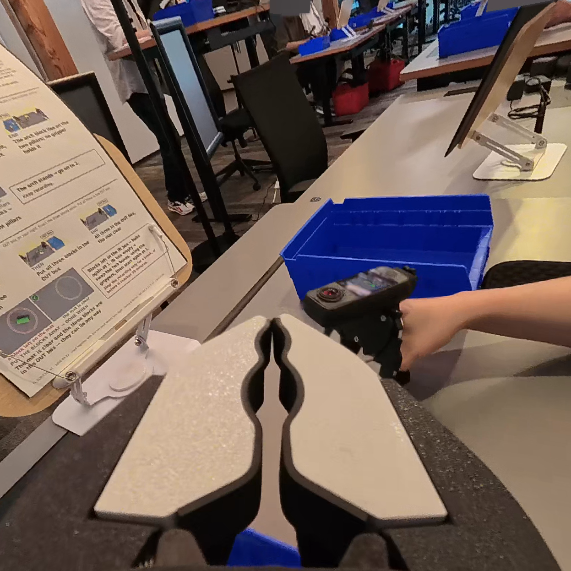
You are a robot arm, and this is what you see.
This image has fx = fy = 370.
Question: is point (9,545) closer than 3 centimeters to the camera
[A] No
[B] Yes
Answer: [A] No

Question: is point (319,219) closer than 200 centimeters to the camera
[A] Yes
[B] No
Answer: [A] Yes

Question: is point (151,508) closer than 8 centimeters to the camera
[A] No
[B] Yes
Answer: [B] Yes

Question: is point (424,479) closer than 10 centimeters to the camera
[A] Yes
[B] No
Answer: [A] Yes

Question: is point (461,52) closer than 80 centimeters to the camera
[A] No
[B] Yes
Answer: [A] No

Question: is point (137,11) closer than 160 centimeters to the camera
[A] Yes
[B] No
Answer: [B] No

